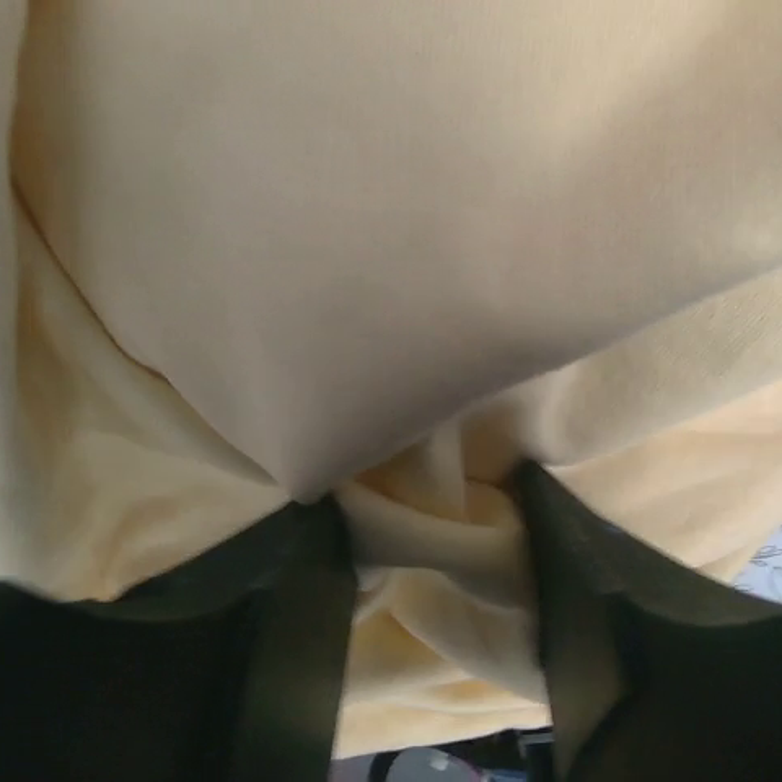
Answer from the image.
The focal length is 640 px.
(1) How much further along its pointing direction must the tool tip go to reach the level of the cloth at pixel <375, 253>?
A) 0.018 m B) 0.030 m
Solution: A) 0.018 m
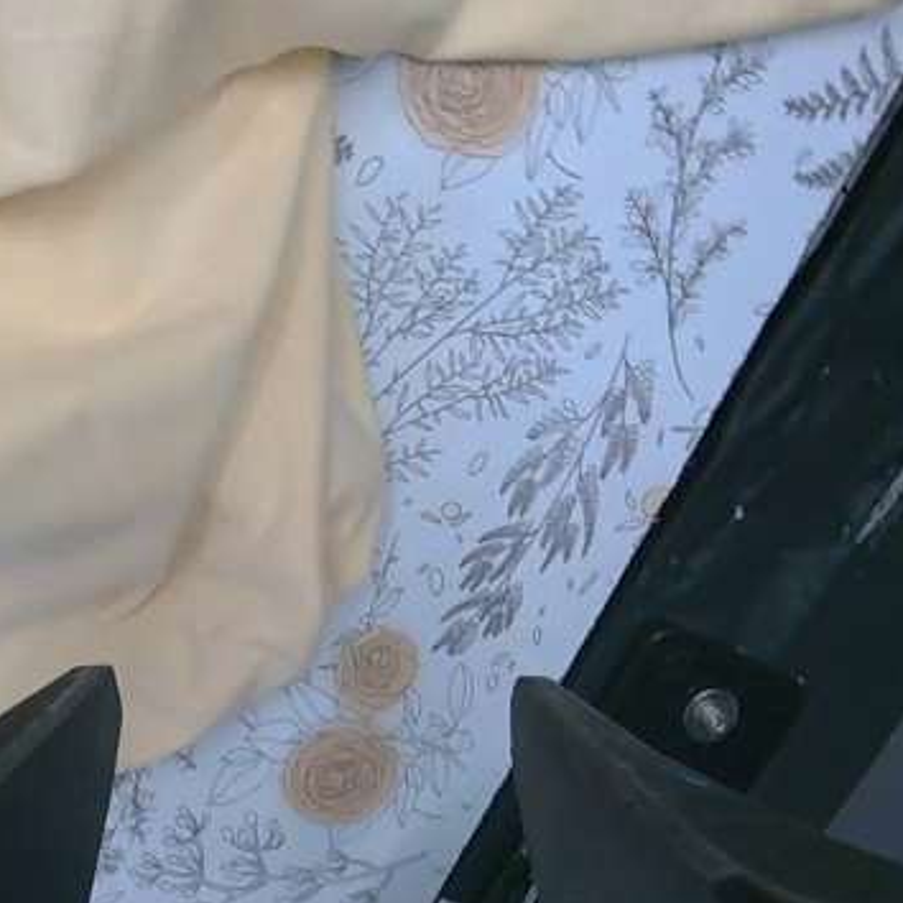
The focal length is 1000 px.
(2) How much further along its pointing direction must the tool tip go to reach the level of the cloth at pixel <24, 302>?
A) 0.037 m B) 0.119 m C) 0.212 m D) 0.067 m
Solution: B) 0.119 m
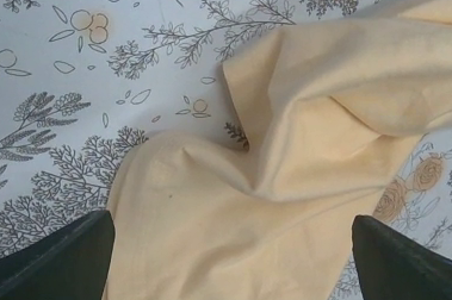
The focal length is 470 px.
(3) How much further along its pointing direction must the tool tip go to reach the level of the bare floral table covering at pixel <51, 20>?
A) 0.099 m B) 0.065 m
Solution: A) 0.099 m
